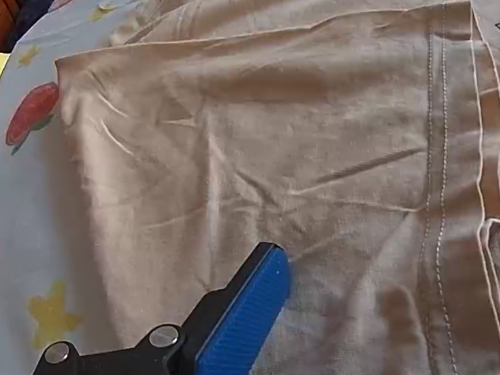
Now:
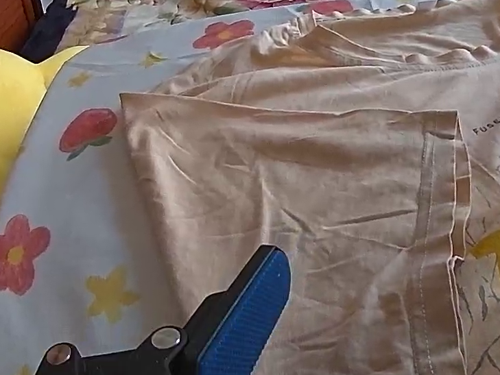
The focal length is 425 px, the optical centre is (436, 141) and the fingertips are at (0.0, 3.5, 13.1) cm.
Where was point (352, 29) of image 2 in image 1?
out of view
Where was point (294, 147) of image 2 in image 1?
[251, 80]
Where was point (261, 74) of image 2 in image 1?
out of view
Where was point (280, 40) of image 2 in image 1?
out of view
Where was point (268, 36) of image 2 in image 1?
out of view
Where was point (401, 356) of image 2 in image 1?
out of view
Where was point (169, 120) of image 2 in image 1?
[106, 79]
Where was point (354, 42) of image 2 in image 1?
out of view
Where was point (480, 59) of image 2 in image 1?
out of view
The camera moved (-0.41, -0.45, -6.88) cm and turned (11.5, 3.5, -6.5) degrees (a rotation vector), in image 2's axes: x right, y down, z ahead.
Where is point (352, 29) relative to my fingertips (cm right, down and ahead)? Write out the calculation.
Match in image 1: out of view, so can't triangulate
Depth ≈ 32.2 cm
Right of the camera ≈ -6.7 cm
Down from the camera ≈ -8.8 cm
From the fingertips = (right, down, depth) - fingertips = (-6.7, -8.8, 32.2) - (0.0, 3.5, 13.1) = (-6.7, -12.3, 19.1) cm
Is that point where the fingertips would close? no
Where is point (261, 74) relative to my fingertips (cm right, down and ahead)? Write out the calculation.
Match in image 1: out of view, so can't triangulate
Depth ≈ 26.5 cm
Right of the camera ≈ -11.7 cm
Down from the camera ≈ -4.5 cm
From the fingertips = (right, down, depth) - fingertips = (-11.7, -4.5, 26.5) - (0.0, 3.5, 13.1) = (-11.7, -8.0, 13.4) cm
Is that point where the fingertips would close? no
